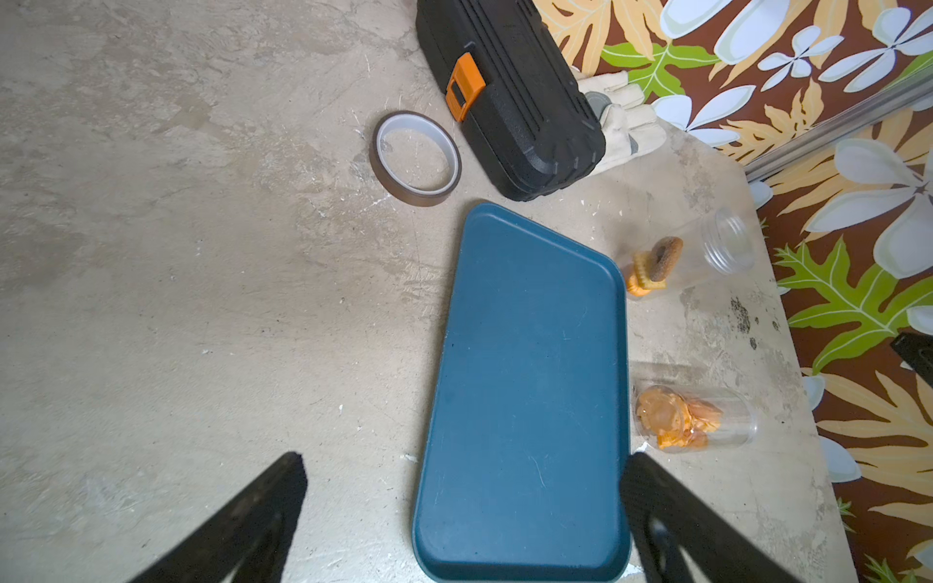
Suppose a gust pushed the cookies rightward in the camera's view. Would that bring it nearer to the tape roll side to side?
No.
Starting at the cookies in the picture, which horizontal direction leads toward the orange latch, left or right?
Left.
